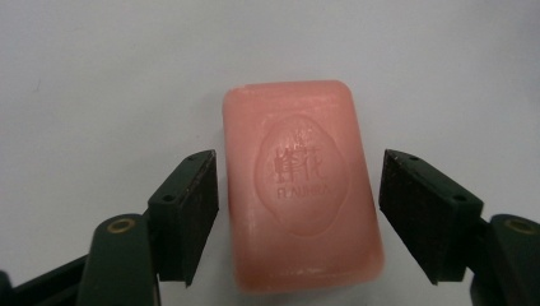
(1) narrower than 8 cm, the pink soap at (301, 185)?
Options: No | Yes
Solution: Yes
